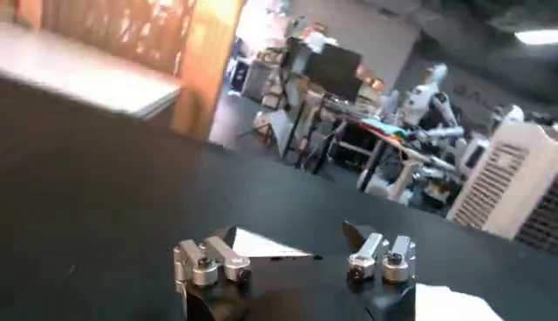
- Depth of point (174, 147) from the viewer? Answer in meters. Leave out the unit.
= 0.48
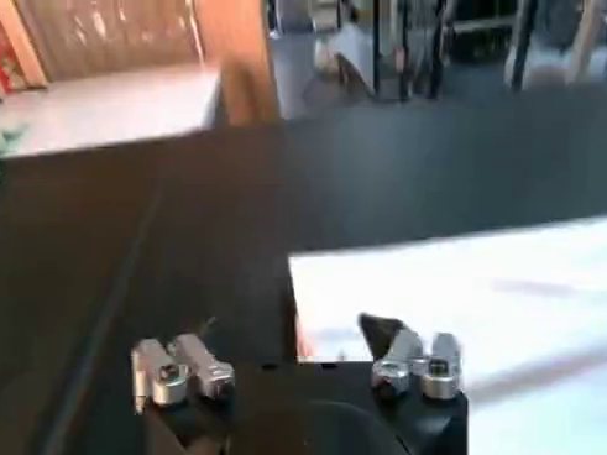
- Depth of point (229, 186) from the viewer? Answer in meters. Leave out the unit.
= 0.49
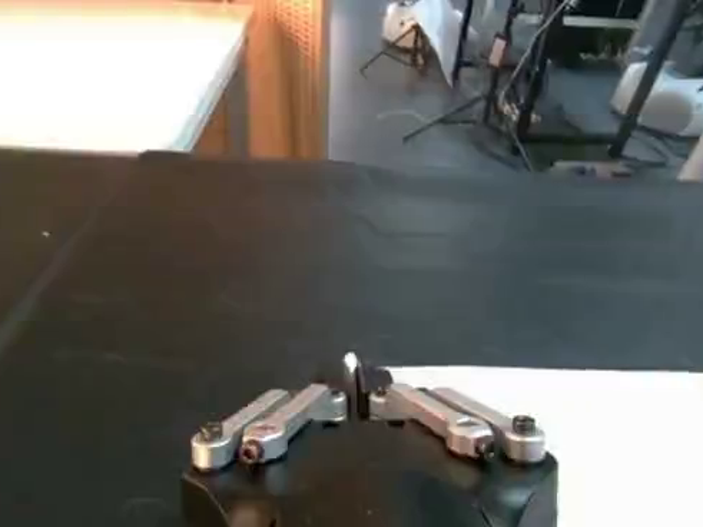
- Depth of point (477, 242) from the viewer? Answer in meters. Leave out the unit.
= 0.32
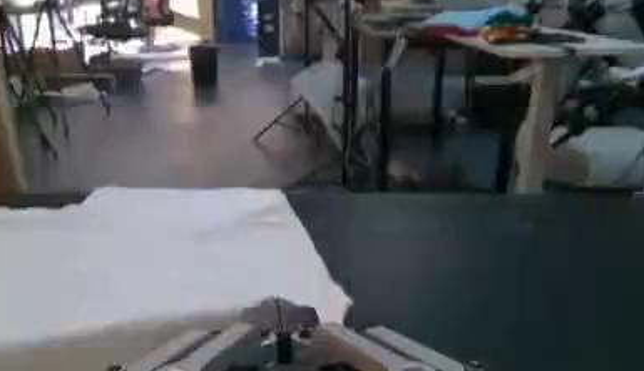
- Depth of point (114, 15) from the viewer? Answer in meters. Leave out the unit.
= 5.94
